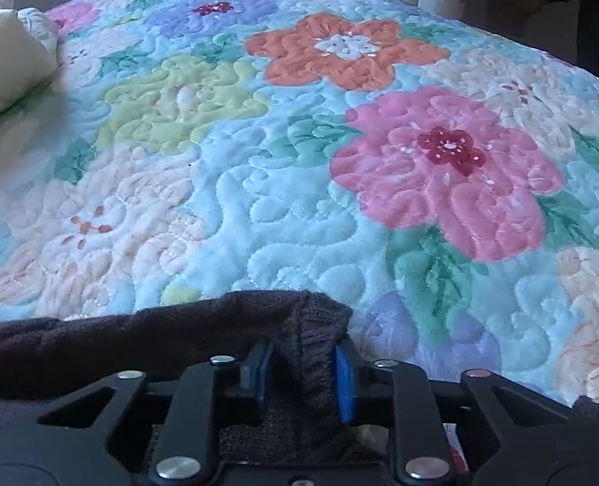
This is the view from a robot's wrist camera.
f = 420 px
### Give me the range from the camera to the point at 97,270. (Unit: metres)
0.202

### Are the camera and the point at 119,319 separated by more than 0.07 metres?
yes

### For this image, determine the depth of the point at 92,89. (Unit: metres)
0.327

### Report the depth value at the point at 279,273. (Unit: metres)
0.195

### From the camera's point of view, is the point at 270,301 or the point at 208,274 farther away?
point at 208,274

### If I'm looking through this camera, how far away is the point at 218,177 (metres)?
0.242

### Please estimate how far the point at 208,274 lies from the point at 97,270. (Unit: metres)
0.062

